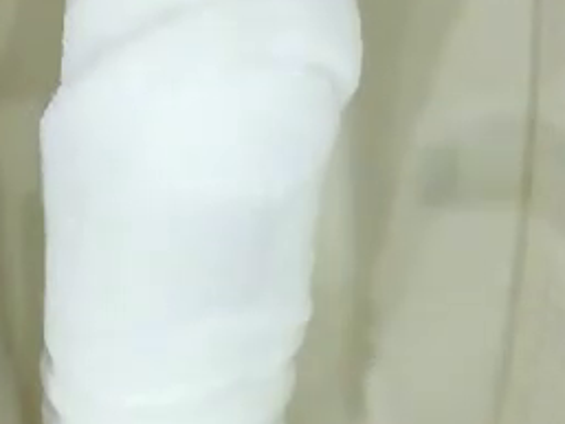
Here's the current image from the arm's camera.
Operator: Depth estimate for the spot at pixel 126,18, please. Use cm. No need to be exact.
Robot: about 19 centimetres
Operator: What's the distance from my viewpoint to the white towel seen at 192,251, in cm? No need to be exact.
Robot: about 21 centimetres
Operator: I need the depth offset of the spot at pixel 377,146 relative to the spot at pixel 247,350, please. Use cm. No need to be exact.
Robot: about 5 centimetres
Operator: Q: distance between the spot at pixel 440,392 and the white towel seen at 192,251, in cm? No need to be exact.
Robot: about 15 centimetres
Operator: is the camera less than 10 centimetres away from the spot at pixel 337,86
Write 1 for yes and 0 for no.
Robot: 0
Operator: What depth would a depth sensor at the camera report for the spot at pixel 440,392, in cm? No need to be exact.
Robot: about 31 centimetres
